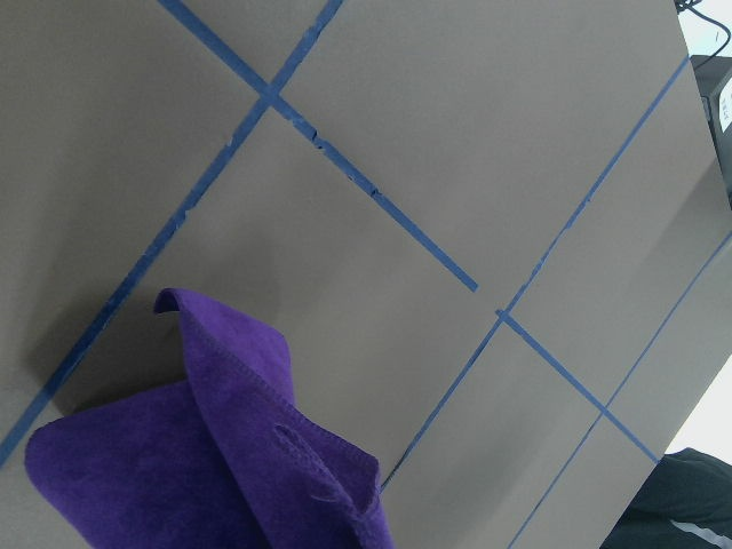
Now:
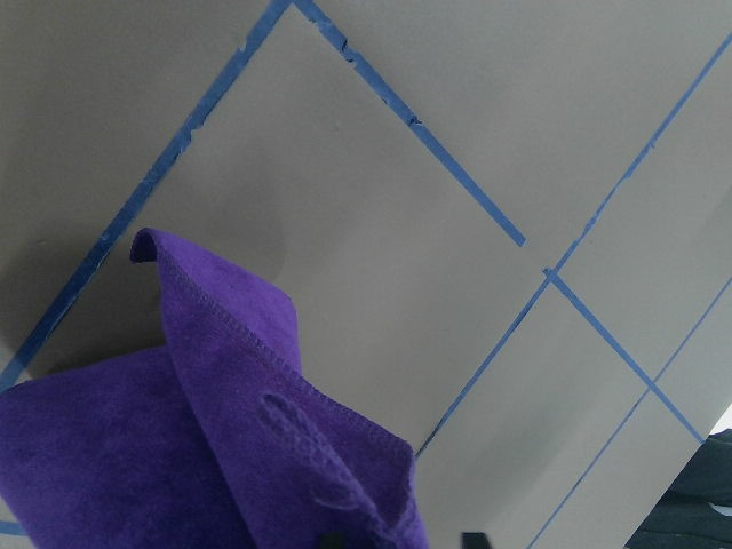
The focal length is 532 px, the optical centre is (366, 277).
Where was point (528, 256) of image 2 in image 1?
[481, 300]
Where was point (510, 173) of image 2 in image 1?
[462, 230]
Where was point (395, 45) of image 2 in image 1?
[357, 132]
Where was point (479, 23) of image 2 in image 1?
[429, 110]
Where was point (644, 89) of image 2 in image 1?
[579, 153]
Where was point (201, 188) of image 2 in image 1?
[194, 257]
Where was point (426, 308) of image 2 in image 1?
[391, 349]
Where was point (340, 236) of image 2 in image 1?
[313, 290]
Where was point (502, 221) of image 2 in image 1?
[457, 271]
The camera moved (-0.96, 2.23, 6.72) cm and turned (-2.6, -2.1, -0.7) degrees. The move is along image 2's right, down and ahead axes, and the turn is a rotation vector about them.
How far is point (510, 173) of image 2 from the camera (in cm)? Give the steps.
Same point in image 1: (462, 230)
Lens distortion: small
Without the rotation = (462, 230) rotated by (2.6, 2.1, 0.7) degrees = (484, 206)
Parallax in y = 206 − 173 = 33 px
Pixels from centre = 206 − 277 = -71 px
Depth = (focal length × move down − pixels from centre × move ahead) ÷ parallax = (532 × 2.23 − (-71) × 6.72) ÷ 33 = (1186.36 − (-477.12)) ÷ 33 = 1663.48 ÷ 33 = 50.4 cm
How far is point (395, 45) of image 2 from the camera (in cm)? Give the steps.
Same point in image 1: (357, 132)
Lens distortion: small
Without the rotation = (357, 132) rotated by (2.6, 2.1, 0.7) degrees = (378, 106)
Parallax in y = 106 − 45 = 61 px
Pixels from centre = 106 − 277 = -171 px
Depth = (focal length × move down − pixels from centre × move ahead) ÷ parallax = (532 × 2.23 − (-171) × 6.72) ÷ 61 = (1186.36 − (-1149.12)) ÷ 61 = 2335.48 ÷ 61 = 38.3 cm
